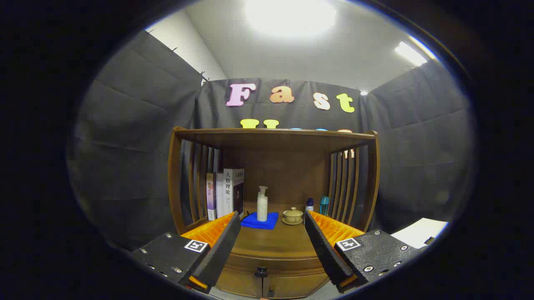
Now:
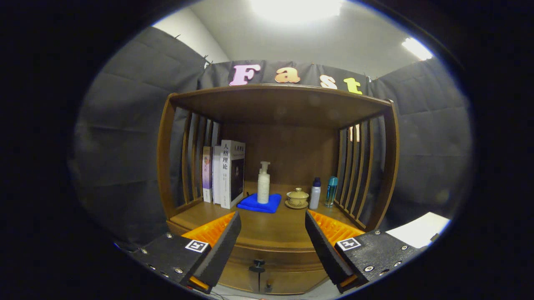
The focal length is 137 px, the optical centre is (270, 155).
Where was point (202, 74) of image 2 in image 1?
[200, 93]
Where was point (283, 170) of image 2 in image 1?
[279, 191]
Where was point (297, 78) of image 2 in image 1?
[291, 97]
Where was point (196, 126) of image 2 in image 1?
[199, 155]
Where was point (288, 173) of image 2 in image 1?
[284, 194]
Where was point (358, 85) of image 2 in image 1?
[350, 100]
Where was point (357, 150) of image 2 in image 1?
[345, 173]
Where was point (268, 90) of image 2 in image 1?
[265, 133]
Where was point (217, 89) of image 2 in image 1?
[220, 130]
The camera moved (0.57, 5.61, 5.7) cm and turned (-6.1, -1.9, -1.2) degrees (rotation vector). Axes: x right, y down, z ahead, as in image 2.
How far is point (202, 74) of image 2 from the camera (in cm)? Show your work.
Same point in image 1: (200, 93)
Lens distortion: too large to triangulate
Estimated depth ≈ 98.4 cm
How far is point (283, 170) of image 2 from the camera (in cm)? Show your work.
Same point in image 1: (279, 191)
Lens distortion: too large to triangulate
Estimated depth ≈ 56.9 cm
